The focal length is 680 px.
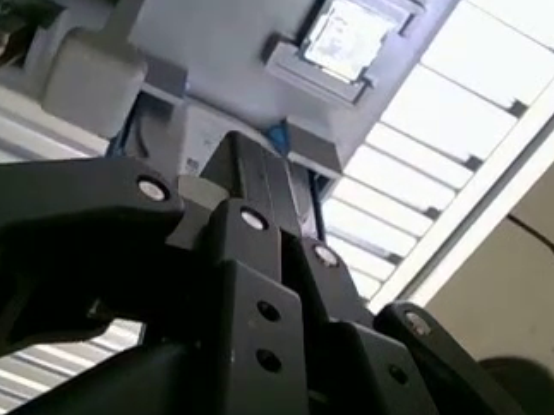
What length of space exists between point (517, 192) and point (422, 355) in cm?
33.2

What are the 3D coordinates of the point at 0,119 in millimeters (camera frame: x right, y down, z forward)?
(-157, -50, 372)

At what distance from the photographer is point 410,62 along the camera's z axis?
36.4 centimetres

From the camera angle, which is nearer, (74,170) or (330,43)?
(74,170)

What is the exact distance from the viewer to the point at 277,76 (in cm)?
36.1

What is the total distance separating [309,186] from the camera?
35.7cm

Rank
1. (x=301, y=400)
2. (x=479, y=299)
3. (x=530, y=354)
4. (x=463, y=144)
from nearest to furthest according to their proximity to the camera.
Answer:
(x=301, y=400)
(x=463, y=144)
(x=479, y=299)
(x=530, y=354)

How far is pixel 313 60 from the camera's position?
34.9 cm

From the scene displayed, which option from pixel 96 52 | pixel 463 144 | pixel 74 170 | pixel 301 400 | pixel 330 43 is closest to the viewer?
pixel 301 400

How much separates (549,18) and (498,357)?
1.38 meters

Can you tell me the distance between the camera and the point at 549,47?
37.3 cm

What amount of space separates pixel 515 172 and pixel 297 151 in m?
0.14

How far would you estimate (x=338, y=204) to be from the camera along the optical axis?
0.42 metres

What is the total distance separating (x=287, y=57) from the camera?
0.35 m

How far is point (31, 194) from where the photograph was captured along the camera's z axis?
91 mm

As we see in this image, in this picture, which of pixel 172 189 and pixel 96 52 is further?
pixel 96 52

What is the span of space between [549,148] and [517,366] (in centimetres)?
136.1

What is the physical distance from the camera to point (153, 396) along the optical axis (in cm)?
7.7

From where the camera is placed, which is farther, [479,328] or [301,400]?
[479,328]

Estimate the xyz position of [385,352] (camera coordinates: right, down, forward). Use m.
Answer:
(0.015, 0.020, 0.097)

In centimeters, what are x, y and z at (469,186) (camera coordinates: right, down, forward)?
(11.4, -1.3, 41.7)

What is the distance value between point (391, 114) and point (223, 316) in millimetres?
316

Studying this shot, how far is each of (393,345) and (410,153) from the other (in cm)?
31.1
